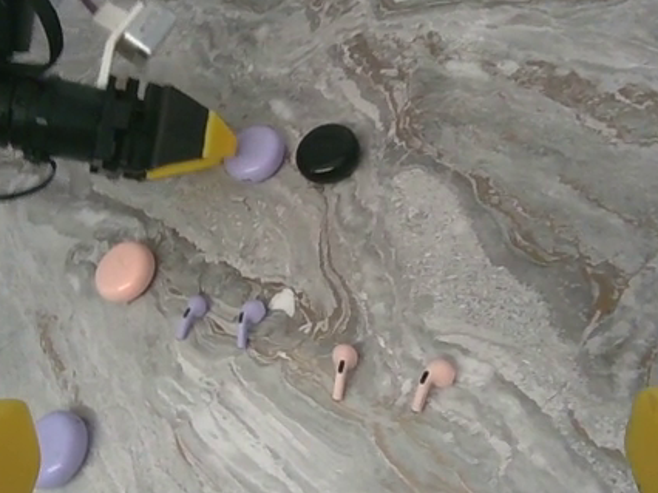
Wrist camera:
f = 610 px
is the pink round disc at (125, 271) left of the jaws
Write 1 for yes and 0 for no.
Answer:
1
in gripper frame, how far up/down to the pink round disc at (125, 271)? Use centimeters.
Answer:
down: 17.6
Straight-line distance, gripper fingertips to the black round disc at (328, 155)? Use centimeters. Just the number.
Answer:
35.1
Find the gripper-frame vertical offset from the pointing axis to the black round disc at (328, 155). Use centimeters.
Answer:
down: 9.0
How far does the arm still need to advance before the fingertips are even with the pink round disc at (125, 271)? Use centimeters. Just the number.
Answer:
31.9
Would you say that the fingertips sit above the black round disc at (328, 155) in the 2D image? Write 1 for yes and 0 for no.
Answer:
0
